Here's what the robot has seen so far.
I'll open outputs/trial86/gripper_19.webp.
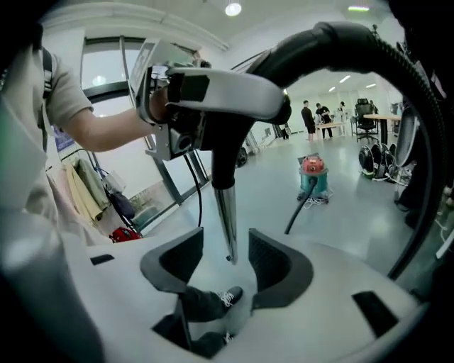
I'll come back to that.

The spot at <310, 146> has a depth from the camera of 9.1 feet.
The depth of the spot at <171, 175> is 6.8 feet.
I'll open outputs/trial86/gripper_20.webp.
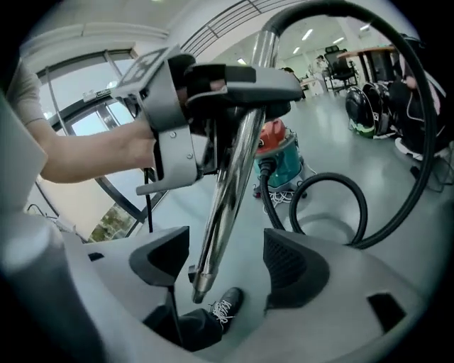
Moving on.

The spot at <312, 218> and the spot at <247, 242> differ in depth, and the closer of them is the spot at <312, 218>.
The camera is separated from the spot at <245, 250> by 1.7 feet.
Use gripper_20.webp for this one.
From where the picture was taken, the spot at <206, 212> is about 3.2 feet away.
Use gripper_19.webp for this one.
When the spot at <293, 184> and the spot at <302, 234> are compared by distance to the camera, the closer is the spot at <302, 234>.
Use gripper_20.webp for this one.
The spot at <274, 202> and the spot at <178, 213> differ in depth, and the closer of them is the spot at <274, 202>.
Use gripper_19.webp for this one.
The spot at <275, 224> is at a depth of 3.2 feet.
